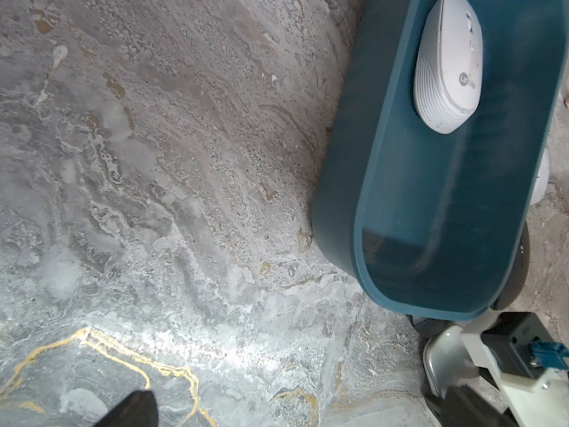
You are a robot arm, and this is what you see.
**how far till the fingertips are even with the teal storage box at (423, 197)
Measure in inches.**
7 inches.

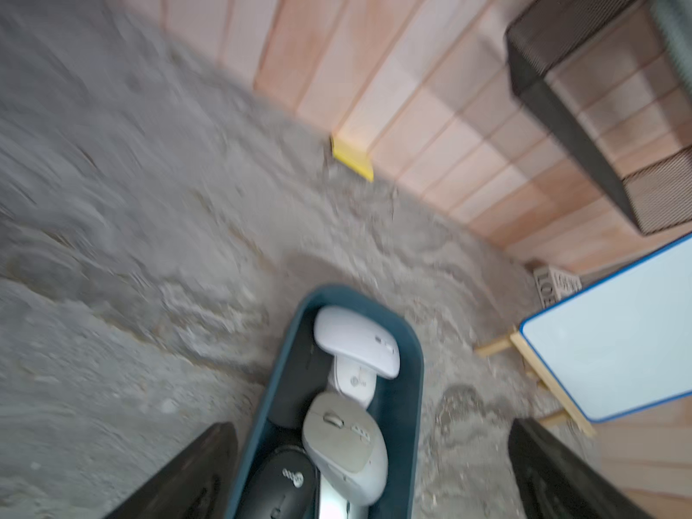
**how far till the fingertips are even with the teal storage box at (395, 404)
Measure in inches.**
7 inches.

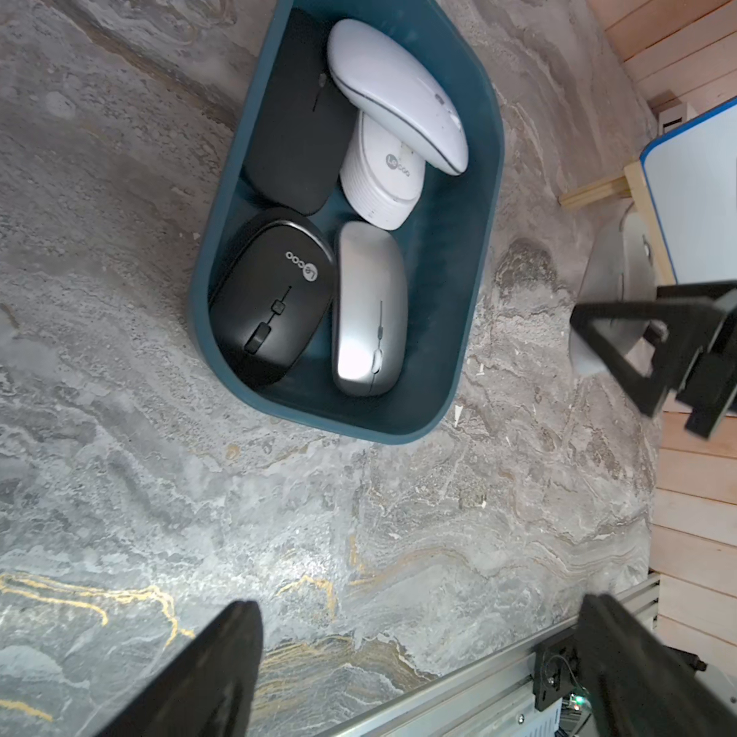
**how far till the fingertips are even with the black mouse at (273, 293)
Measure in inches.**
6 inches.

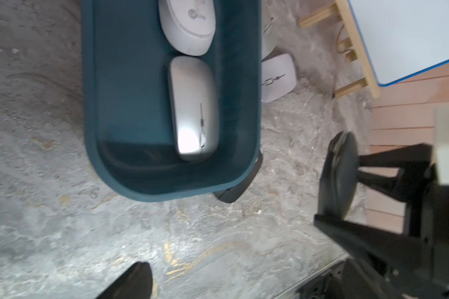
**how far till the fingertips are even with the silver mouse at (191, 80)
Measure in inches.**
7 inches.

